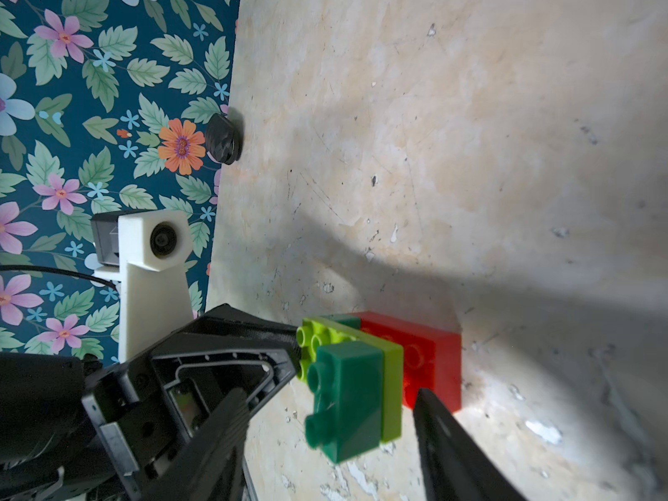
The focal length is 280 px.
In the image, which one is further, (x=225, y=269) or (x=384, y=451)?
(x=225, y=269)

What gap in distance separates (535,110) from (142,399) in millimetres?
212

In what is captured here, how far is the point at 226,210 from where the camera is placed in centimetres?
50.2

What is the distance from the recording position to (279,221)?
0.987 feet

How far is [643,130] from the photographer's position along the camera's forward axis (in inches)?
3.43

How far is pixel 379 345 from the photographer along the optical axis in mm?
104

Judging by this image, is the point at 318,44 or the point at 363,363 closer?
the point at 363,363

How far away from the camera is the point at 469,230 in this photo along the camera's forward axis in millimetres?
129

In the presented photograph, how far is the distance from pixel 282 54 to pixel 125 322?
0.31 meters

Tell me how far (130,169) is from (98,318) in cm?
30.6

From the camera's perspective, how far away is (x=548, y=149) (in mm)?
106

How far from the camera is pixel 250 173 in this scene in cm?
39.7

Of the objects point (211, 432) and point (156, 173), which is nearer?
point (211, 432)

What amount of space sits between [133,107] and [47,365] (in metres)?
0.53

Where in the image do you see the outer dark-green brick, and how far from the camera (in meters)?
(347, 400), 0.092 meters

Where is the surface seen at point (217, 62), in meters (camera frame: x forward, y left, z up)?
(0.570, 0.245, 0.368)

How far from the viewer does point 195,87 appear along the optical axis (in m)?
0.56

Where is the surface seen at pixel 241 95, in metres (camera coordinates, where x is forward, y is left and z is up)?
(0.461, 0.157, 0.244)
